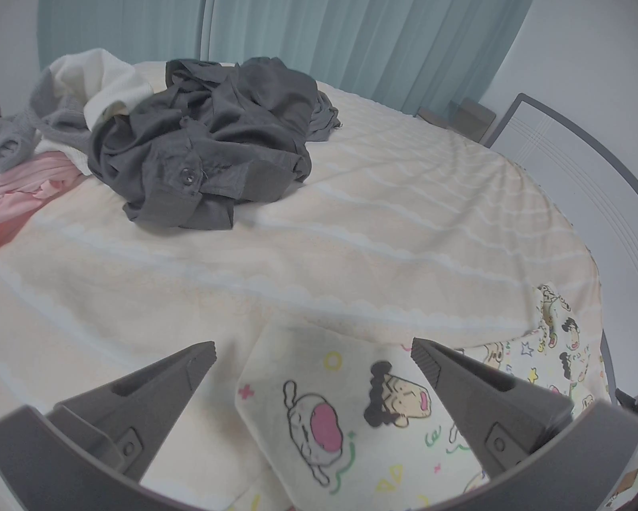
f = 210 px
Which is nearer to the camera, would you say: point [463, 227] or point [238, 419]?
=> Point [238, 419].
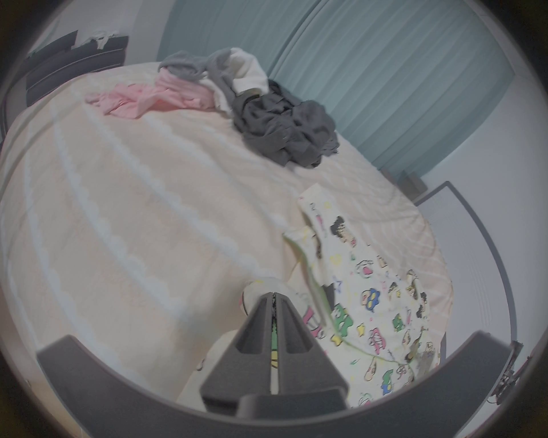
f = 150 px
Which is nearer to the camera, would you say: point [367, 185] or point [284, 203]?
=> Point [284, 203].
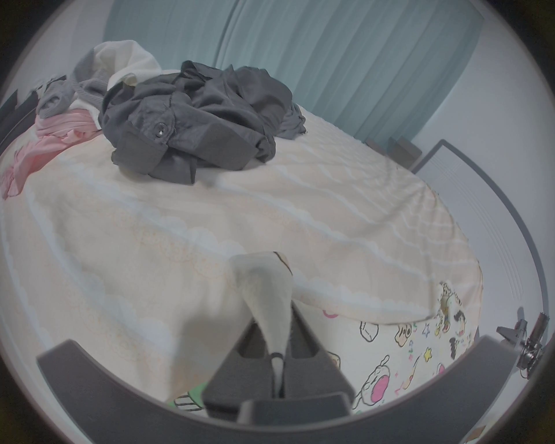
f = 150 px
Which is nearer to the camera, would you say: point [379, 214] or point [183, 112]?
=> Point [183, 112].
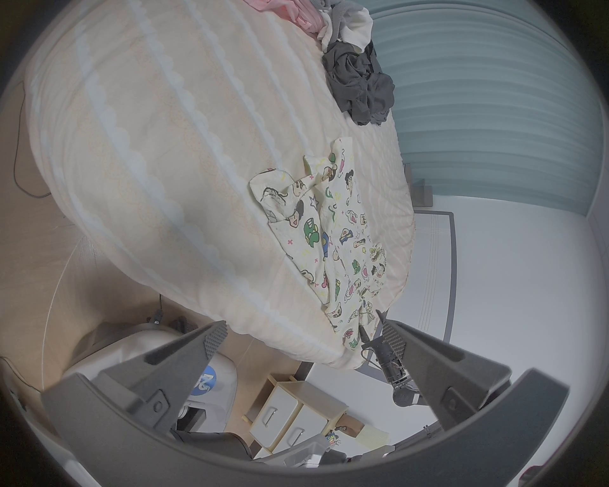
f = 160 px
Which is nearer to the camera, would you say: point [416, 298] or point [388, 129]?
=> Point [388, 129].
